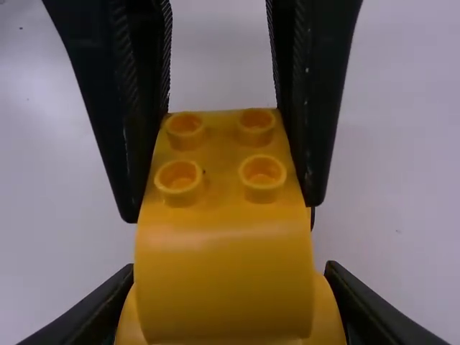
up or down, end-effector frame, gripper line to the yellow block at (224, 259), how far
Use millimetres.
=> 33 mm up
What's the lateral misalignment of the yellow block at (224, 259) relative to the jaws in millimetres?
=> 2 mm to the left
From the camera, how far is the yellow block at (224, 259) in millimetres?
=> 57 mm
